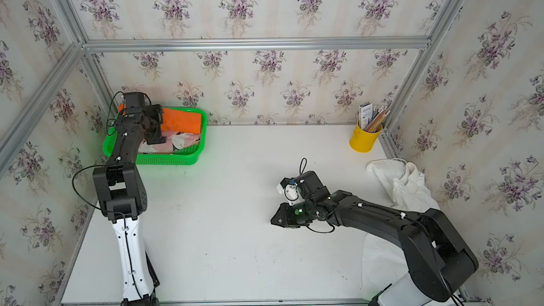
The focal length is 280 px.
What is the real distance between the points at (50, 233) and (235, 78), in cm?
80.8
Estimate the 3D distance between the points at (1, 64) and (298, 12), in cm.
83.6
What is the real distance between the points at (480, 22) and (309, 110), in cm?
60.7
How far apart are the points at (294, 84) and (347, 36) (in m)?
0.257
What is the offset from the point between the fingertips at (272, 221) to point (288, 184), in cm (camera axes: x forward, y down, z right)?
-4.3, -12.0, 4.3
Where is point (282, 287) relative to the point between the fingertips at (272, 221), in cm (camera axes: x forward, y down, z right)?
-6.0, 18.0, 2.3
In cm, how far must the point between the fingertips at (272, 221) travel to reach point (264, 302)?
22.9
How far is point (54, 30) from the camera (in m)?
0.841
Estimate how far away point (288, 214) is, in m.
0.792
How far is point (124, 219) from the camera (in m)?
0.639
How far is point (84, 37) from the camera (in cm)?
93.7
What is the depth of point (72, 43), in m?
0.922
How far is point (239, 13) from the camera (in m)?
0.922
